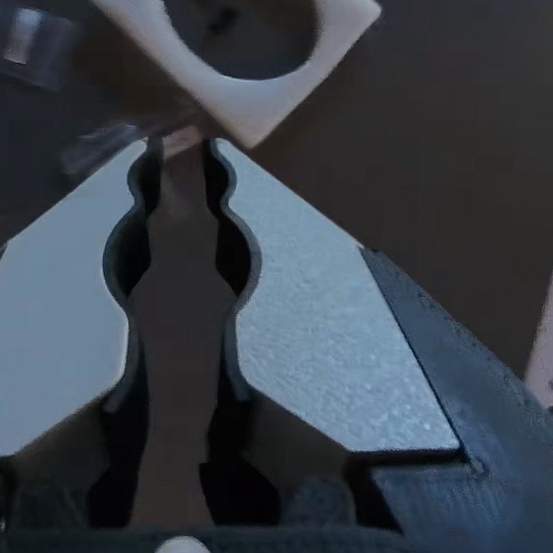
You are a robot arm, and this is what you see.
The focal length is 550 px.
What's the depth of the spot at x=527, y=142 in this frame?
0.352 meters
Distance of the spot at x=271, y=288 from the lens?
0.090 meters
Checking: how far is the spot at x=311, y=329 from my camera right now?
0.084 meters
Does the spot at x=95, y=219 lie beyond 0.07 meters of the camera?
yes
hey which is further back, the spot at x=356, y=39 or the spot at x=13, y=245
the spot at x=356, y=39
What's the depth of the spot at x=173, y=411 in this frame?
0.264 meters
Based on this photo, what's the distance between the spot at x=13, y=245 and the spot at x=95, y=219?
0.015 meters
